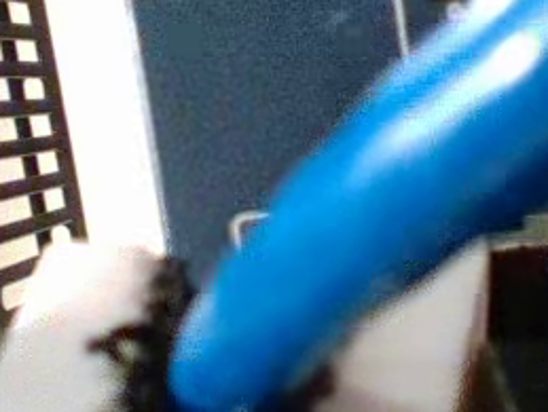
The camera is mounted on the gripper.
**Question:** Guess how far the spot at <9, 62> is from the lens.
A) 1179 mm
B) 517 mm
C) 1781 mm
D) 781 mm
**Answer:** B)

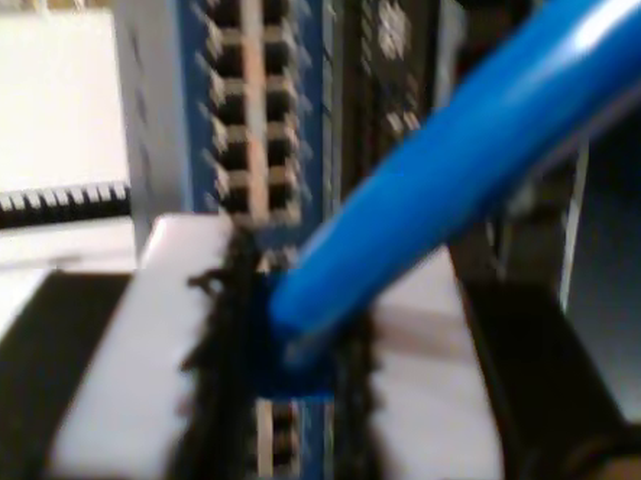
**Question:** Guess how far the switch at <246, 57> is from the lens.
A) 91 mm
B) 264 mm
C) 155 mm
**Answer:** B)

